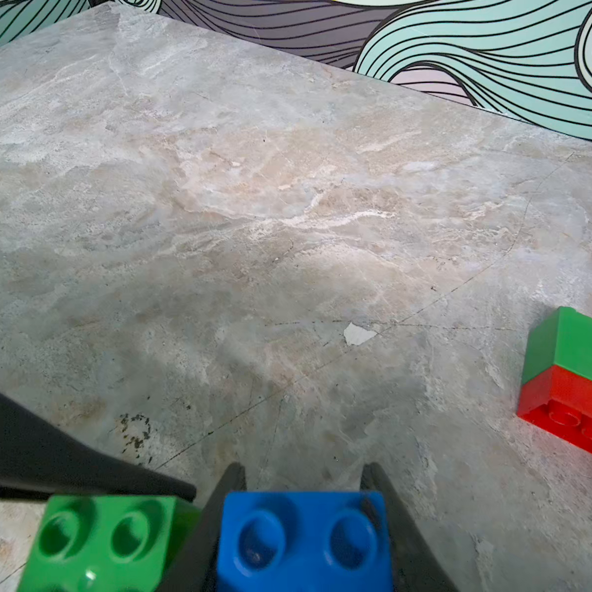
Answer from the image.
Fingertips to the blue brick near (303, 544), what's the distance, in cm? about 3.9 centimetres
